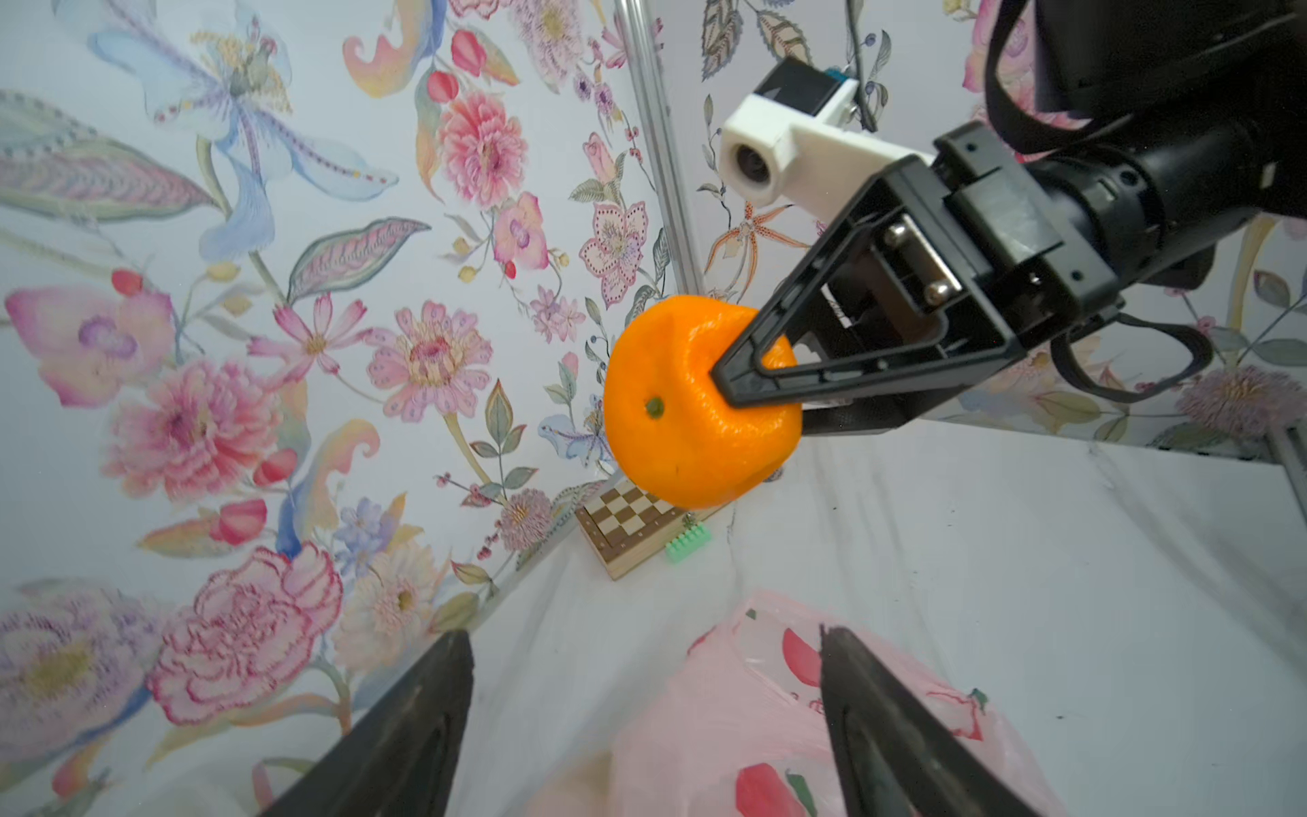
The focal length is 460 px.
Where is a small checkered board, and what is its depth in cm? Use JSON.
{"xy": [628, 520], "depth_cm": 61.2}
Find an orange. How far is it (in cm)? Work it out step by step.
Location: (696, 449)
Edge pixels: (650, 308), (737, 496)
Size in pixels = sqrt((737 - 650)**2 + (496 - 308)**2) = 207 px
Actual size ~ 6.8 cm
Distance = focal length * actual size / size in pixels = 460 * 6.8 / 207 = 15.1 cm
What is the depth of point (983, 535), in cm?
48.9
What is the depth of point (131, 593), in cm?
38.1
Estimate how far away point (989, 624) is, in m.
0.415
